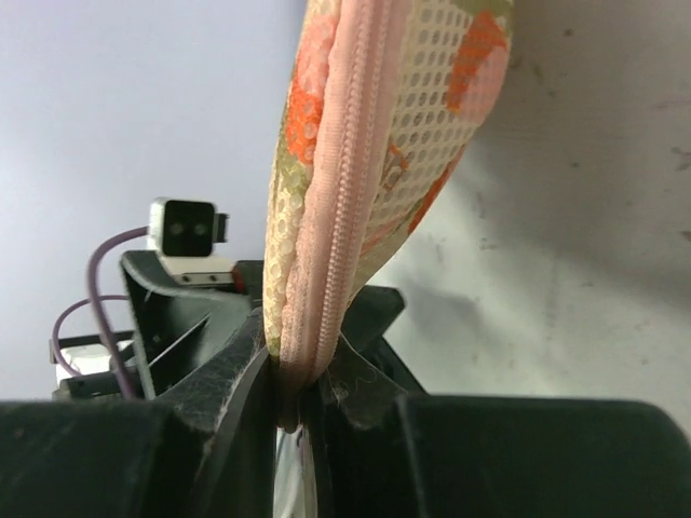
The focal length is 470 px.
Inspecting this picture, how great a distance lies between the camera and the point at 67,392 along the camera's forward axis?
0.925ft

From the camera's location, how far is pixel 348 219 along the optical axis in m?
0.080

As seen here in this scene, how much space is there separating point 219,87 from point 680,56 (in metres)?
0.638

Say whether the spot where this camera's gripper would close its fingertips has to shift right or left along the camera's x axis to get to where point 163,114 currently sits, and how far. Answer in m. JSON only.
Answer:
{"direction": "left", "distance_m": 0.253}

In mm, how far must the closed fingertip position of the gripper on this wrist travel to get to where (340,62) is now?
92

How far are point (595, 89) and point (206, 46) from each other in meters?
0.618

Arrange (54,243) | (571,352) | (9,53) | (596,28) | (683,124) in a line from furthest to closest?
(54,243), (9,53), (571,352), (596,28), (683,124)

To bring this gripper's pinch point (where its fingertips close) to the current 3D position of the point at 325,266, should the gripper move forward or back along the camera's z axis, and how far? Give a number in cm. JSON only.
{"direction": "back", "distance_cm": 6.4}

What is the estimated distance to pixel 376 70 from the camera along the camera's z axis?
7.2 centimetres

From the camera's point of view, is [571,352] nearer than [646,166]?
No

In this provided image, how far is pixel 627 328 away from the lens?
172 mm

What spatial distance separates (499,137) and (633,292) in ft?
0.335

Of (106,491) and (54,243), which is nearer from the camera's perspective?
(106,491)

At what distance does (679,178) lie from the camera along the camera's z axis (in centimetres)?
14.9

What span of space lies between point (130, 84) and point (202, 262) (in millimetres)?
459

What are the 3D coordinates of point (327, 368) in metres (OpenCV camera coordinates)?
(-0.004, 0.022, 0.094)

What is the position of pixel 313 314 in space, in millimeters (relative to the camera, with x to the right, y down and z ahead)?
(-6, 11, 90)

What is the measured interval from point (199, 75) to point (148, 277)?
20.14 inches

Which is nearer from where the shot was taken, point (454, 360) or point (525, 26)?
point (525, 26)

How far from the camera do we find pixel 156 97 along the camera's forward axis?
2.178 feet

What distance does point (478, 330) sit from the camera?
0.898ft

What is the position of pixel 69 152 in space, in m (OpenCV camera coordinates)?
(-0.409, -0.158, 0.655)

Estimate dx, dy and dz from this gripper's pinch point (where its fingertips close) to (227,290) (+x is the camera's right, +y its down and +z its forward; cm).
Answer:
(-6.4, 0.4, 16.6)

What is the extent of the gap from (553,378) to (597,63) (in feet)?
0.420

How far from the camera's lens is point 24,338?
0.710 m

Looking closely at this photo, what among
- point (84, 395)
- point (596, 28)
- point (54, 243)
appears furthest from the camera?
point (54, 243)

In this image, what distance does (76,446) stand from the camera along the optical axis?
0.097 ft
